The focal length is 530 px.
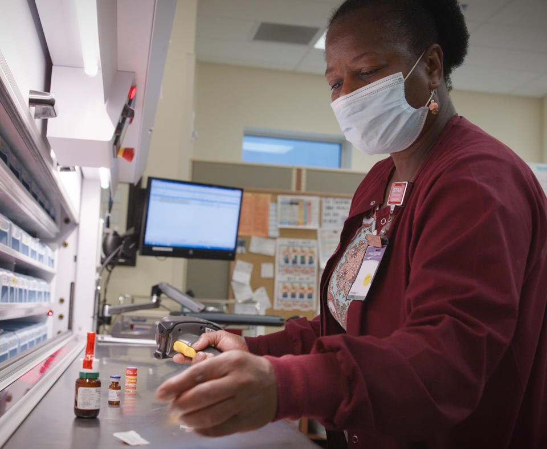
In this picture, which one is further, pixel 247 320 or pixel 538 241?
pixel 247 320

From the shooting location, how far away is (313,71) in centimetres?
569

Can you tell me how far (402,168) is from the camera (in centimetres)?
102

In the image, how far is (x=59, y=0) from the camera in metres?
0.94

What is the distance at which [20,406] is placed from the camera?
812 mm

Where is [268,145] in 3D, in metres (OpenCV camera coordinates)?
(-0.05, -0.88, 5.93)

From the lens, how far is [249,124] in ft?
18.3

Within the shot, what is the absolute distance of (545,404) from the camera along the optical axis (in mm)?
763

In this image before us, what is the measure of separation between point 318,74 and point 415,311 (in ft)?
17.9

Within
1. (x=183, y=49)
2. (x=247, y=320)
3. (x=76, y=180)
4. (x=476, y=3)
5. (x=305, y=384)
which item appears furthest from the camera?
(x=476, y=3)

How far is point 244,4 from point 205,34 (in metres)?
0.75

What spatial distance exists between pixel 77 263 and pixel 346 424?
1706 mm

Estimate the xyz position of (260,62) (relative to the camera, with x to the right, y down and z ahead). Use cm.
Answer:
(-14, -167, 546)

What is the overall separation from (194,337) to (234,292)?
2.52 metres

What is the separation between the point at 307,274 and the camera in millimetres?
3732

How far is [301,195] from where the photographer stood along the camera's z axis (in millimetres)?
3822

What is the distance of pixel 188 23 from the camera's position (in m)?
3.54

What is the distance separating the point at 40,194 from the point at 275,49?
13.0 feet

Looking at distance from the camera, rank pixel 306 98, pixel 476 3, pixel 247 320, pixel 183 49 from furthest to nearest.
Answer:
pixel 306 98
pixel 476 3
pixel 183 49
pixel 247 320

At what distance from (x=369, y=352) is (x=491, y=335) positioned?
146 millimetres

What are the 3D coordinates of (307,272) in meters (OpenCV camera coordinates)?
(0.24, 0.34, 3.73)

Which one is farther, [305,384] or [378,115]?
[378,115]

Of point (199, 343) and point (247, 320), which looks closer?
point (199, 343)
